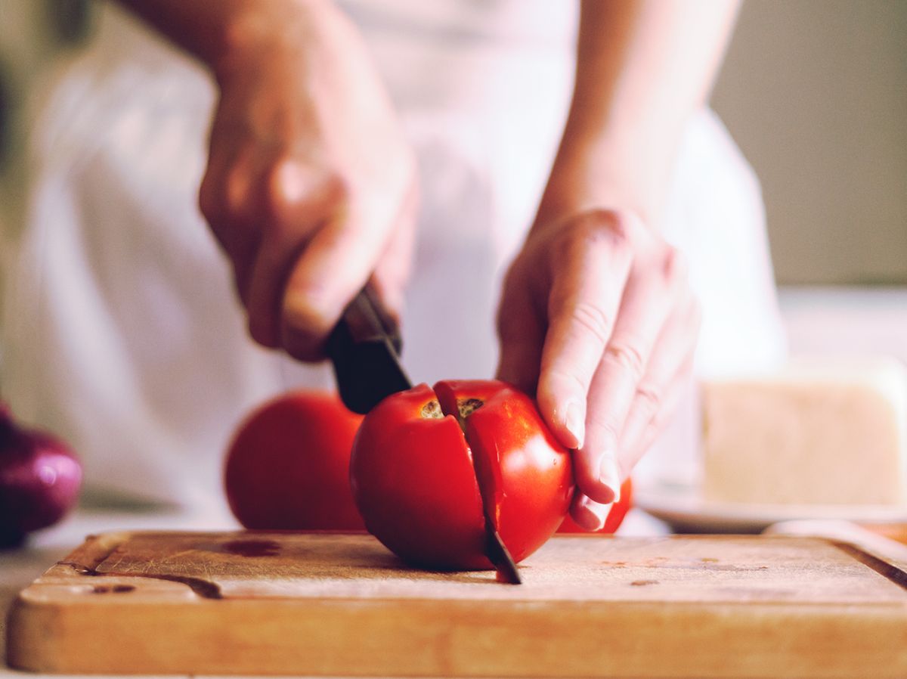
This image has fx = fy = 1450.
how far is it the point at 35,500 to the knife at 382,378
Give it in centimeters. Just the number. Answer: 17
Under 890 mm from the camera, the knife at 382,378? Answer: Yes
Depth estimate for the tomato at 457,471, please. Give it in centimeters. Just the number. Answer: 45
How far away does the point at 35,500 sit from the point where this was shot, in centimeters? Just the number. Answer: 59
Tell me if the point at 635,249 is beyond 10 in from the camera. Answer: Yes
